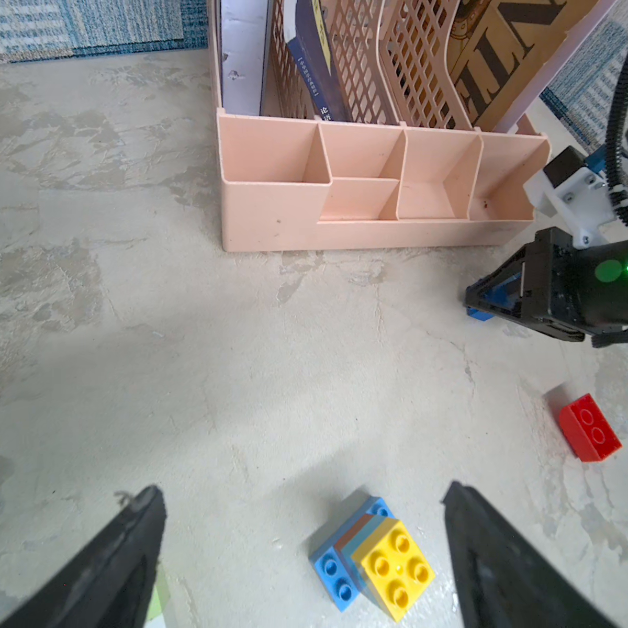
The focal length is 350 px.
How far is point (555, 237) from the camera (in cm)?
26.5
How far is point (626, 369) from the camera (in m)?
0.38
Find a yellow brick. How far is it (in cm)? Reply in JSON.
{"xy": [390, 561], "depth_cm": 19.0}
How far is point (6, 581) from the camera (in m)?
0.21
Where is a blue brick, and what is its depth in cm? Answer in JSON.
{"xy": [338, 581], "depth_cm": 23.2}
